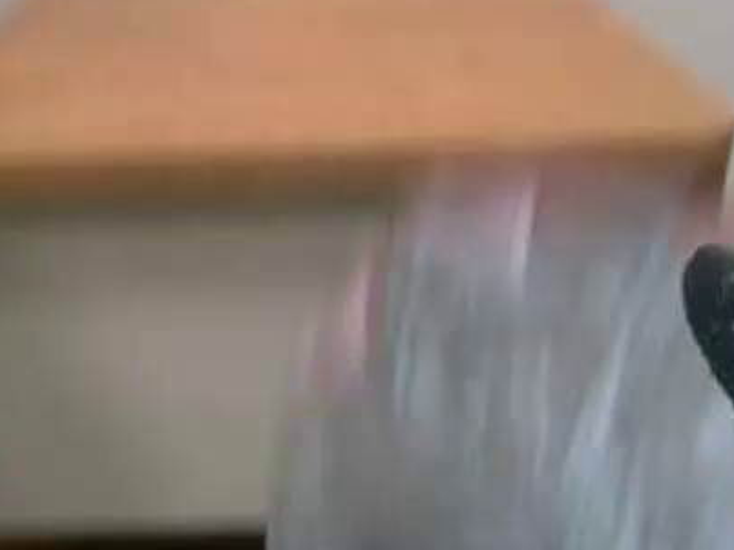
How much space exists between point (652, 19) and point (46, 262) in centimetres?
54.2

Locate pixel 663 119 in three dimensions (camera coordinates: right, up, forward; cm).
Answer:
(14.2, 5.7, 44.7)

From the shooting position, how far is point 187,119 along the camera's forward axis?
0.43 m

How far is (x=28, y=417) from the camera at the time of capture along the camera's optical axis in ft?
1.49

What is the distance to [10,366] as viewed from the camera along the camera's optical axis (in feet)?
1.45

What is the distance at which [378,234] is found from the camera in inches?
17.29

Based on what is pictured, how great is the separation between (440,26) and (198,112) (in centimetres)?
19.9

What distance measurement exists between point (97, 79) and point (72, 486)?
16.7cm

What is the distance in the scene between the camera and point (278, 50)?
528 millimetres

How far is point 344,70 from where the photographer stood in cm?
50.1

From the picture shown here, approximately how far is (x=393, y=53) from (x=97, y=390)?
0.733ft

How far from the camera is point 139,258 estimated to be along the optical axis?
0.43 metres

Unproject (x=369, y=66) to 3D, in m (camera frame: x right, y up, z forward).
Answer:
(0.001, 0.089, 0.509)

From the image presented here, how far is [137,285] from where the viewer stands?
1.428 ft

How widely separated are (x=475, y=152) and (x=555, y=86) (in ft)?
0.26

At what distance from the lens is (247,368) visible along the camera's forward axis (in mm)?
456

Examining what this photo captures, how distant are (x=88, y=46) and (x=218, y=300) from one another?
6.71 inches

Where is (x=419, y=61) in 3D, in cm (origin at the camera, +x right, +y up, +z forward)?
(2.9, 9.2, 51.6)
